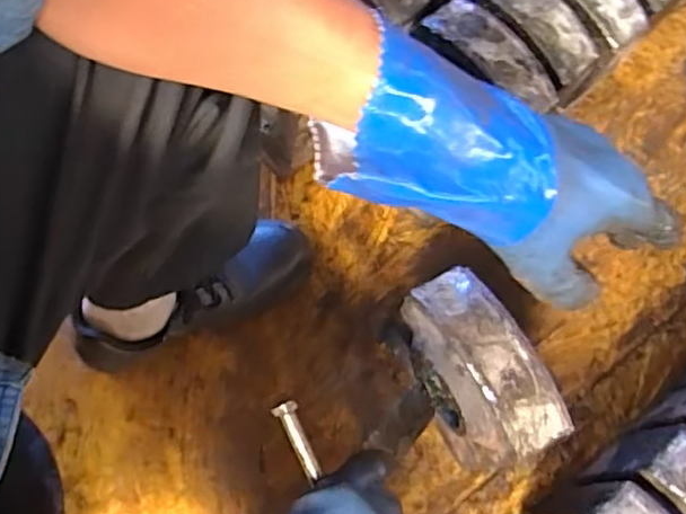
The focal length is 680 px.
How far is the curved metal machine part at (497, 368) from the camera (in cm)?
68.9
